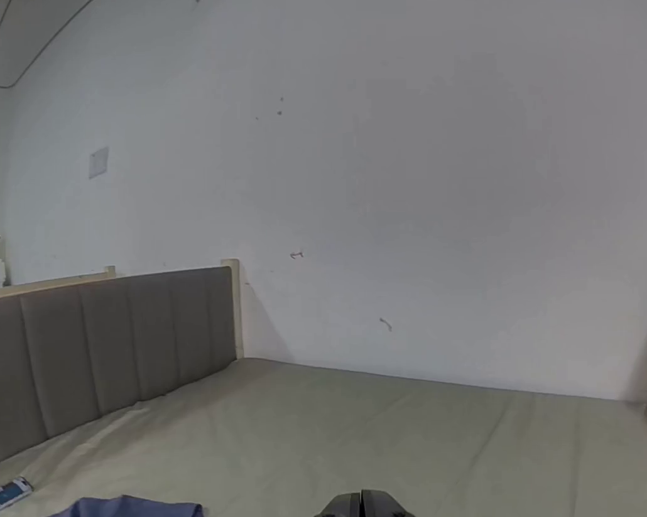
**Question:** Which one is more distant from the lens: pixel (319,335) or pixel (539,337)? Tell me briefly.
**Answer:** pixel (319,335)

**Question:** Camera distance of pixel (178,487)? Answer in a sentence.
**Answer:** That's 0.51 meters.

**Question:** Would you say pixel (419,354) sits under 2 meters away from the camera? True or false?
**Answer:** True

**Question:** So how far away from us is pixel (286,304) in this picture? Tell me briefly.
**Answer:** Somewhere near 1.30 meters.

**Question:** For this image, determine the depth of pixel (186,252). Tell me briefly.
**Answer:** Approximately 1.53 meters.

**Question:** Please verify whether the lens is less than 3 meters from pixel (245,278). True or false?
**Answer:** True

